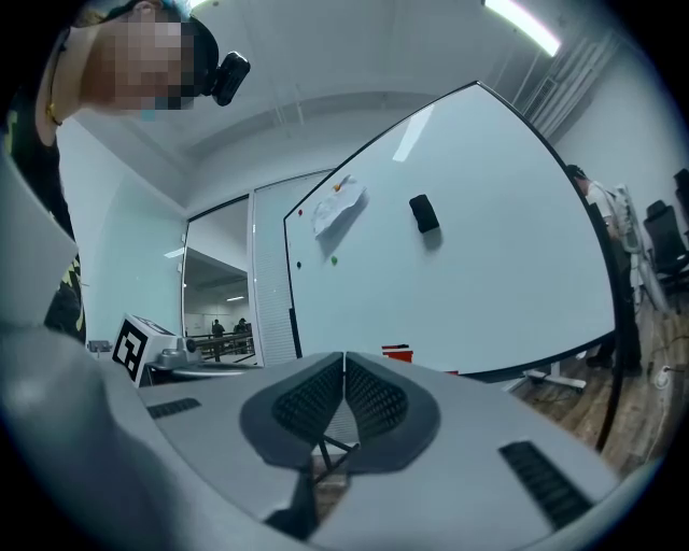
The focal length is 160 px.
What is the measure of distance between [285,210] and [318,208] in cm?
75.2

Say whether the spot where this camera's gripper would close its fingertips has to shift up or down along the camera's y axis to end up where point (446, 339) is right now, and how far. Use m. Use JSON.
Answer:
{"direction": "down", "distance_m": 0.122}

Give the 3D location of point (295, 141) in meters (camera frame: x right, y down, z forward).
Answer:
(-0.568, -1.563, 1.552)

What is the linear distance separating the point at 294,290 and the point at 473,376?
82.6 centimetres

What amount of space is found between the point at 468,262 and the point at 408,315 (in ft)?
0.732

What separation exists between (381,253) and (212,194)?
6.639ft

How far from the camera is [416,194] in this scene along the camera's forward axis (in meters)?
0.453

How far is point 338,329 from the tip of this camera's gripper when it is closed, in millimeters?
549

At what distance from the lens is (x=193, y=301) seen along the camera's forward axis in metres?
2.436

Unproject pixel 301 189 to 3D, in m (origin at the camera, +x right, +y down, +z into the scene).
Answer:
(-0.389, -0.785, 1.384)

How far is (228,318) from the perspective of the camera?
8.109 feet

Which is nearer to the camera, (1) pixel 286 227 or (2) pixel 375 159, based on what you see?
(2) pixel 375 159

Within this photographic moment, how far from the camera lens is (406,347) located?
0.448m

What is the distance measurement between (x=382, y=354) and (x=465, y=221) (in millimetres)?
471

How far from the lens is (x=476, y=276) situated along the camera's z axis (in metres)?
0.341

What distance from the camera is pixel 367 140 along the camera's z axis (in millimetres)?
1509

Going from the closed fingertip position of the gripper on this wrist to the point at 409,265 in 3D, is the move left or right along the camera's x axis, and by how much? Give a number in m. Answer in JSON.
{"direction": "right", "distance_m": 0.202}

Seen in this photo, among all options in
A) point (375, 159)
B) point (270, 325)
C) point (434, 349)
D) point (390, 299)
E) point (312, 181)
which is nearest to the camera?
point (434, 349)

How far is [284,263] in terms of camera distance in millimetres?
1207

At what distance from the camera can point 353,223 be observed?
61.3cm

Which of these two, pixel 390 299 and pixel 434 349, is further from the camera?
pixel 390 299

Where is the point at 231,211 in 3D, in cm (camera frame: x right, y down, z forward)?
(-132.3, -74.5, 162.8)

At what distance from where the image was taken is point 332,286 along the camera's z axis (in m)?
0.668

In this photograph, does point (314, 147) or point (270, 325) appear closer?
point (270, 325)

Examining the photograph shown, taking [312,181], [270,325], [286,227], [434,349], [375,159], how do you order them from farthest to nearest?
1. [312,181]
2. [270,325]
3. [286,227]
4. [375,159]
5. [434,349]

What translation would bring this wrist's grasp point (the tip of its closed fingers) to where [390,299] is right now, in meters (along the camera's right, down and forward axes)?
(0.152, 0.027, 0.388)

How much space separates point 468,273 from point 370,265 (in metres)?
0.301
